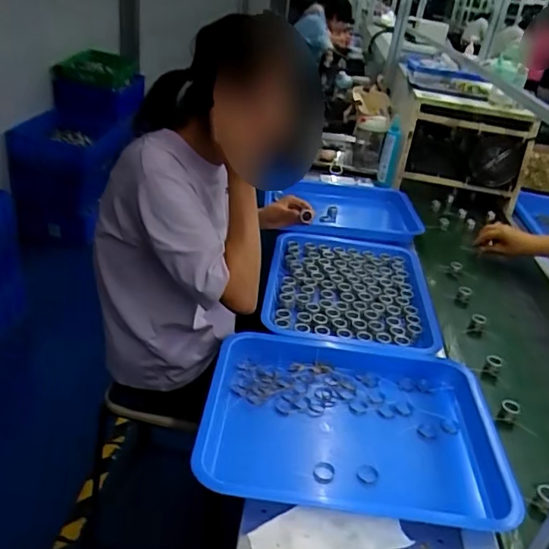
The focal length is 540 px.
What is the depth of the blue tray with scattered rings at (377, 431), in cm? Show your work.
Edge pixels: (191, 456), (524, 502)
True span ≈ 44.3 cm
Span in the image = √((524 − 191)² + (502 − 456)²) = 336 px
Depth = focal length × true span ÷ span in the image = 540 × 44.3 ÷ 336 = 71.2 cm
